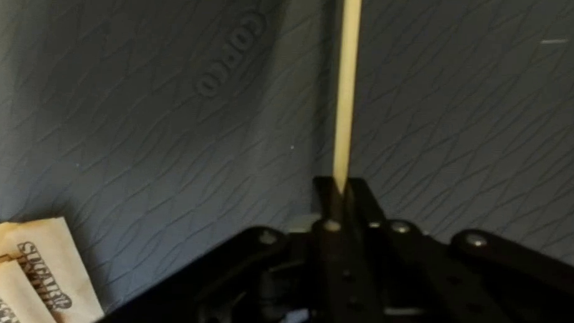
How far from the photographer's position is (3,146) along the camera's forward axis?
0.582 feet

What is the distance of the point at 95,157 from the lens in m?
0.181

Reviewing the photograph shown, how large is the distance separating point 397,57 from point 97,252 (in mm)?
150

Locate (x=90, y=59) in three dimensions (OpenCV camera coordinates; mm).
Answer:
(-72, -38, 164)

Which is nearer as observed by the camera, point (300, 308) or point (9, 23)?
point (300, 308)

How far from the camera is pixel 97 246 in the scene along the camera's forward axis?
0.653ft

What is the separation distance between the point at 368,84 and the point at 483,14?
4.5 centimetres

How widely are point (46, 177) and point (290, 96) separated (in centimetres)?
10.6

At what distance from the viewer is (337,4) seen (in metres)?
0.160

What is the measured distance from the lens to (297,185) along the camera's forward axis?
0.190m

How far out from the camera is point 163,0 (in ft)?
0.514

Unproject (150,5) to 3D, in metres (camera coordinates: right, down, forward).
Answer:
(-0.048, -0.055, 0.157)

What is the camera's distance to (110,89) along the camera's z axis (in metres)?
0.169

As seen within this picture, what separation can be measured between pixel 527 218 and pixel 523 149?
0.033 meters

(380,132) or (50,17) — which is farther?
(380,132)

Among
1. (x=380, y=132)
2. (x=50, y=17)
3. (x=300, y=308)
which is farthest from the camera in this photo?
(x=380, y=132)

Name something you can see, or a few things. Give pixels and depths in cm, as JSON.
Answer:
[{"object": "stick", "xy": [348, 59], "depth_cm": 15.6}]

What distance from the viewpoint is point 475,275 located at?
0.104 meters
